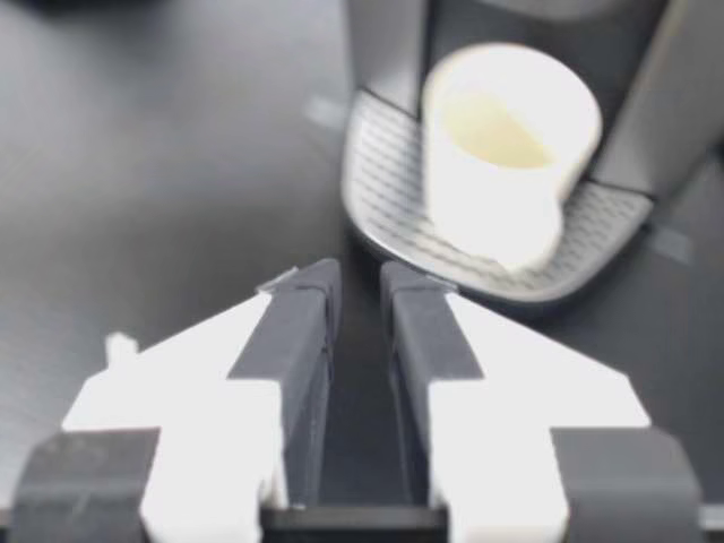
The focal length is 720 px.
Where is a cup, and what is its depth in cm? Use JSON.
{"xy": [511, 119], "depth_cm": 38.5}
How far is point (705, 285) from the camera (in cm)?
43.5
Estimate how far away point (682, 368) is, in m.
0.41
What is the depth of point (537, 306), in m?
0.39
